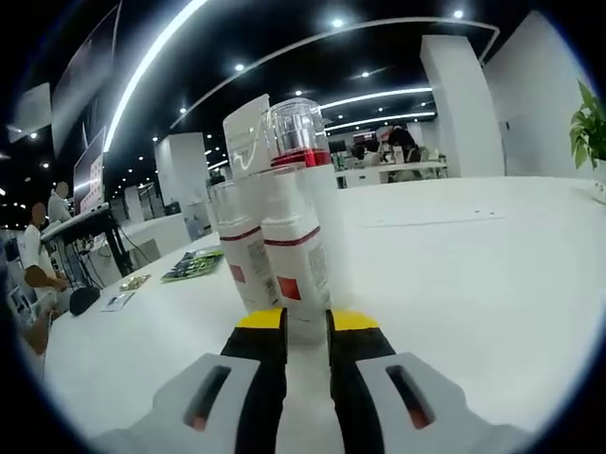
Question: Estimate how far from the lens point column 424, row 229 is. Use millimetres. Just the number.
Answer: 303

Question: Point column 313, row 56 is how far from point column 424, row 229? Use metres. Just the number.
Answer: 3.391

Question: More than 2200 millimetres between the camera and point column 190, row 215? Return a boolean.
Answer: true

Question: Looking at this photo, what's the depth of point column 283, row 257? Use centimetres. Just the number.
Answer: 10.9

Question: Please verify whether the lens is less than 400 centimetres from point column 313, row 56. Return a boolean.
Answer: true

